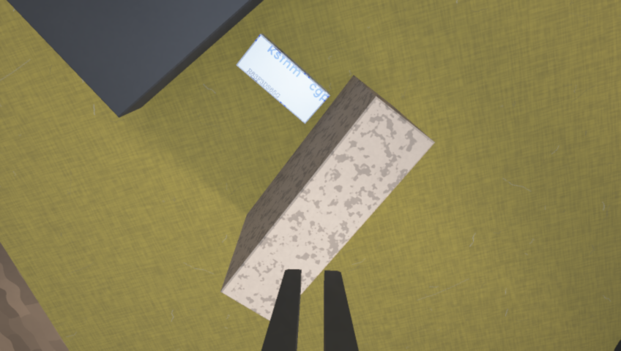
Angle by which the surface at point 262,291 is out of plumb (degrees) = 90
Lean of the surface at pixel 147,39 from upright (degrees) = 90
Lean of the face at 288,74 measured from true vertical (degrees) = 90
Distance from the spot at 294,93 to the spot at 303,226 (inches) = 3.5
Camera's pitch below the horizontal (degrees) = 70
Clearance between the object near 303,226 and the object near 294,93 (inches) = 0.2
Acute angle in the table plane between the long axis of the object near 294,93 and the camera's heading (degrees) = 48
